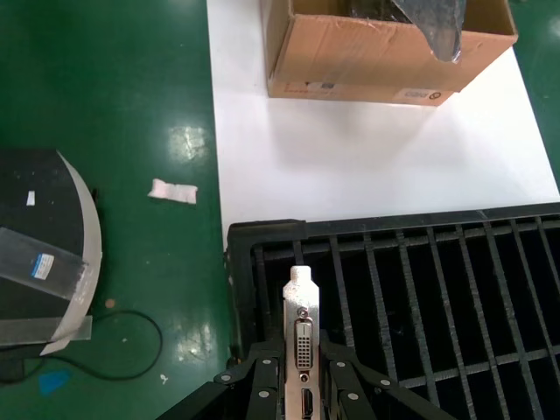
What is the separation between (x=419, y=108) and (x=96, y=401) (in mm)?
1026

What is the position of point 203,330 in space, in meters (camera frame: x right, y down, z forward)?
(-0.225, 0.340, 0.984)

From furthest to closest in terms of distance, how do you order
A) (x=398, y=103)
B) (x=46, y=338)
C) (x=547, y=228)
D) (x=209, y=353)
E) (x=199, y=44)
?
(x=199, y=44), (x=209, y=353), (x=46, y=338), (x=398, y=103), (x=547, y=228)

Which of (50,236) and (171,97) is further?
(171,97)

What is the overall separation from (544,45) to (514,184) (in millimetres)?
1691

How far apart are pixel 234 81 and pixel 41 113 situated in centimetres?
83.1

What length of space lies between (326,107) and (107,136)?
2.631ft

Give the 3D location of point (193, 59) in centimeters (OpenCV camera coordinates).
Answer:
(-30.7, -53.0, 118.8)

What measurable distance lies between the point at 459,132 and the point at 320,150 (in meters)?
0.253

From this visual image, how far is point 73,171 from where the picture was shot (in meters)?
0.835

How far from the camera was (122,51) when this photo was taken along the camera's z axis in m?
1.137

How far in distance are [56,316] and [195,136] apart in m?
0.645

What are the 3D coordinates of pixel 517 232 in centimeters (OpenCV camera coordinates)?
(27.9, 2.4, 40.1)

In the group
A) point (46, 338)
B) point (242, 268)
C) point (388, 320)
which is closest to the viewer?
point (242, 268)

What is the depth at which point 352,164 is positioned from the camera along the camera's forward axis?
527 millimetres

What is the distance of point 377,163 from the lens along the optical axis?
53.5 cm

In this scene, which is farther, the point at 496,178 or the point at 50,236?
the point at 50,236

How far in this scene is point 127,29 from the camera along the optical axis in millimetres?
1161

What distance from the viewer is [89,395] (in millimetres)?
885

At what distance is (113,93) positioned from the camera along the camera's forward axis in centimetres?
109.5

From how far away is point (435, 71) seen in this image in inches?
18.94

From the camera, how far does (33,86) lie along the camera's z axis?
3.431 feet

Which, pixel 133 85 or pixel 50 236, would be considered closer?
pixel 50 236
